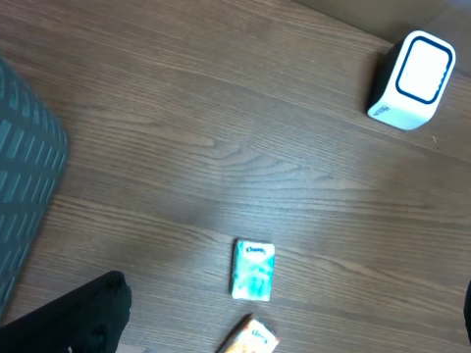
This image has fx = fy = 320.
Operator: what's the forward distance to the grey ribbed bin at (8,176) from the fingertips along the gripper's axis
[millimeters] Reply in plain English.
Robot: The forward offset of the grey ribbed bin at (8,176) from the gripper's fingertips along the gripper's axis is 153 mm.
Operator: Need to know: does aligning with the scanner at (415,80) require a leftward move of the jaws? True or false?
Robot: False.
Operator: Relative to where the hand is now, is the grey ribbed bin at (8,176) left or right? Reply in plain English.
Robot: In this image, the grey ribbed bin at (8,176) sits on the gripper's left.
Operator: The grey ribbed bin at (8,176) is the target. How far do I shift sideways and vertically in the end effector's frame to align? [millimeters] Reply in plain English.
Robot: To line the gripper up with the grey ribbed bin at (8,176) in its own frame, it should move 218 mm left and 37 mm down.
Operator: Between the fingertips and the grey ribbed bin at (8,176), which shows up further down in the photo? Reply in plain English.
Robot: In the photo, the fingertips appear further down.
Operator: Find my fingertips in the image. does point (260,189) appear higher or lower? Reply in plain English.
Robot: In the image, point (260,189) appears higher than the fingertips.
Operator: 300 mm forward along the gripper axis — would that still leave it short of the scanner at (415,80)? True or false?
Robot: True.
